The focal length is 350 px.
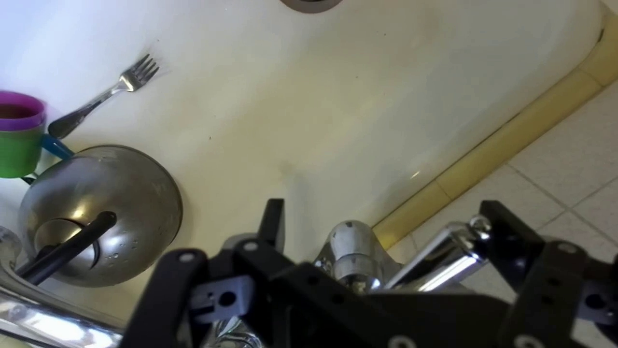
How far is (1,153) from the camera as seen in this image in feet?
1.551

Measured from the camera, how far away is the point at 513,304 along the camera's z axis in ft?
0.269

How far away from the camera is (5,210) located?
0.526m

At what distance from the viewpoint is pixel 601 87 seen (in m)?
0.294

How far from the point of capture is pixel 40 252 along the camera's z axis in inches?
16.04

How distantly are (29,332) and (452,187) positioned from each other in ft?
1.061

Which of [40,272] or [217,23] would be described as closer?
[40,272]

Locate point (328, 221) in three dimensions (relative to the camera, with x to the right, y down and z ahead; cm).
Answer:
(2.1, 5.8, 44.2)

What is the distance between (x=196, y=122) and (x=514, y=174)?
0.400 metres

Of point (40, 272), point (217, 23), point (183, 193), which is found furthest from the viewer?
point (183, 193)

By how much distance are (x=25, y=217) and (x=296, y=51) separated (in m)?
0.404

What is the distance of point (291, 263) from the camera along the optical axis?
10.3cm

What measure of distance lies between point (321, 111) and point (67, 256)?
0.334 m

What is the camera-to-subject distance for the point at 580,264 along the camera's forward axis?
106 millimetres

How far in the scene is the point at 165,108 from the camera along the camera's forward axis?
19.63 inches

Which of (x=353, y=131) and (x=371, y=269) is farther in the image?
(x=353, y=131)

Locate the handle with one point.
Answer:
[434, 261]

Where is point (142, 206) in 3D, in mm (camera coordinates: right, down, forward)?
(-224, 42, 471)
